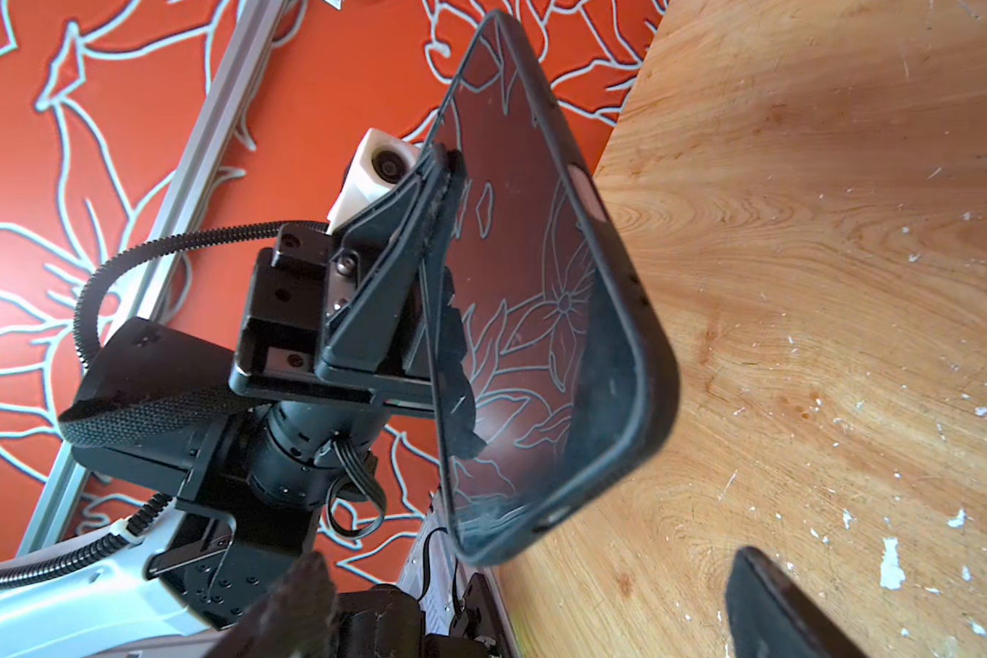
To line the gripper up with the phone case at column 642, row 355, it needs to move 1.9 centimetres right.
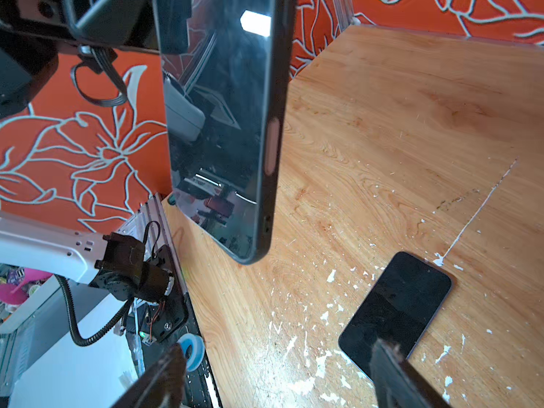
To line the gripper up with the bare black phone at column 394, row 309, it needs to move 14.5 centimetres right.
